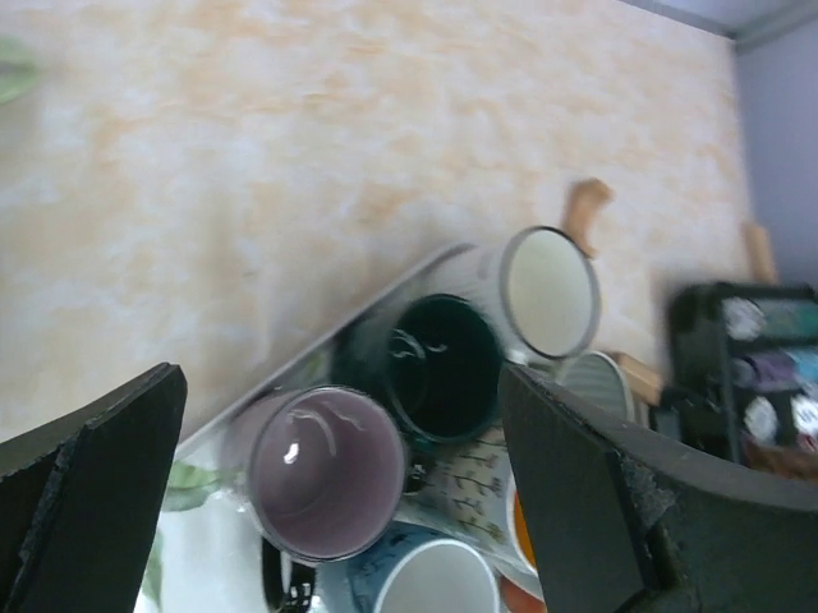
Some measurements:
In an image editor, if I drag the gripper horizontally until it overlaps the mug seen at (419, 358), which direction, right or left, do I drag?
Right.

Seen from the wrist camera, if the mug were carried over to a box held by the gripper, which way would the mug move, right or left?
Left.

